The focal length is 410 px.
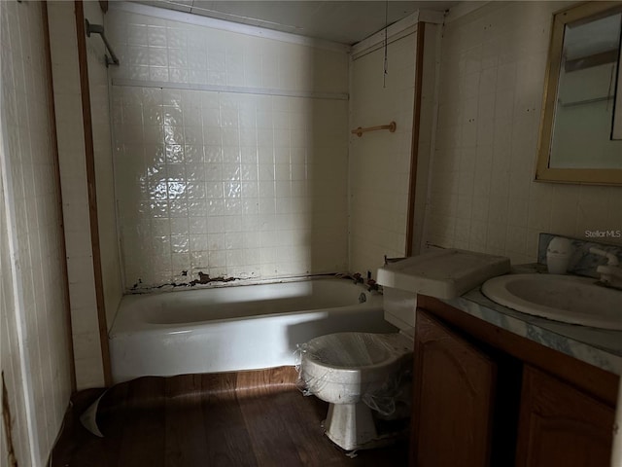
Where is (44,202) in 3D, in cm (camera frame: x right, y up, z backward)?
(-105, 12, -162)

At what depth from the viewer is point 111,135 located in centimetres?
254

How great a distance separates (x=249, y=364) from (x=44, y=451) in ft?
3.22

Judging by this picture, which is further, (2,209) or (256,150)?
(256,150)

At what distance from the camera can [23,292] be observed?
4.32 ft

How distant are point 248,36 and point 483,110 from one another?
5.35 ft

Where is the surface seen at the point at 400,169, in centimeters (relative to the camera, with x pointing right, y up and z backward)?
(54, 38, -249)

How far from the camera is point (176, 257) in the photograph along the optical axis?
2.78 meters

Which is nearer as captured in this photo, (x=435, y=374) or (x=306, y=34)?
(x=435, y=374)

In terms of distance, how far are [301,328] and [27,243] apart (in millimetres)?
1378

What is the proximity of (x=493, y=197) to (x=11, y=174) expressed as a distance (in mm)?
1881

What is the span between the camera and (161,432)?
189 centimetres

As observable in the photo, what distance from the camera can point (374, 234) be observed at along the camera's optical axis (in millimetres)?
2848

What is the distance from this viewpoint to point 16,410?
1204mm

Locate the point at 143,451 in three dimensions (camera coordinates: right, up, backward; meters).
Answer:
(-0.71, -0.93, -1.76)

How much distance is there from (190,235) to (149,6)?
1426 millimetres

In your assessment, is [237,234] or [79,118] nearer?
[79,118]

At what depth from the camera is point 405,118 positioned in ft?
7.89

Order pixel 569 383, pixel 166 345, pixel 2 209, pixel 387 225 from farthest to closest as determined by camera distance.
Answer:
pixel 387 225 > pixel 166 345 > pixel 2 209 > pixel 569 383

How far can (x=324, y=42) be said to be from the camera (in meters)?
2.92

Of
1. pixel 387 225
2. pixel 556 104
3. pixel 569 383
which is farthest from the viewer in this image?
pixel 387 225

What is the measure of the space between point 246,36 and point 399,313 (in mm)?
2051

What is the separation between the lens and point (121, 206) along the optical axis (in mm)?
2619
